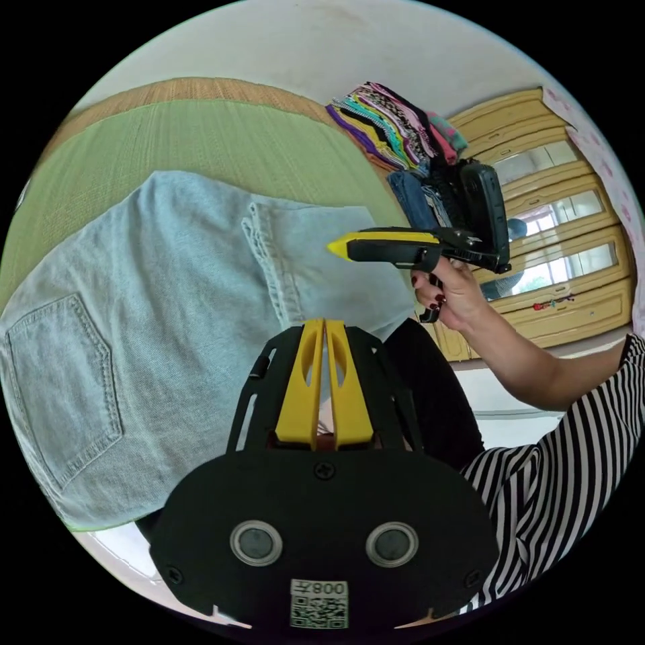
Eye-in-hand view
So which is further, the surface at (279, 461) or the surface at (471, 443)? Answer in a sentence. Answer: In terms of distance to the camera, between the surface at (279, 461) and the surface at (471, 443) the larger belongs to the surface at (471, 443).
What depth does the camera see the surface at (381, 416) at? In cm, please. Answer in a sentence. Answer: The camera sees the surface at (381, 416) at a depth of 7 centimeters.
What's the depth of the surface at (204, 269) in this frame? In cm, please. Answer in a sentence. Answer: Along the camera's viewing axis, the surface at (204, 269) is 19 centimeters out.
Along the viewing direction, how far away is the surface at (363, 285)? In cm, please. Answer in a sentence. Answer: The range from the camera to the surface at (363, 285) is 34 centimeters.
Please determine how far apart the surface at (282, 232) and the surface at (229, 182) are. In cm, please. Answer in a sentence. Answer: A string stretched from the surface at (282, 232) to the surface at (229, 182) would measure 14 centimeters.
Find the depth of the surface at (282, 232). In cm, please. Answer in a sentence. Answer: The depth at the surface at (282, 232) is 26 centimeters.
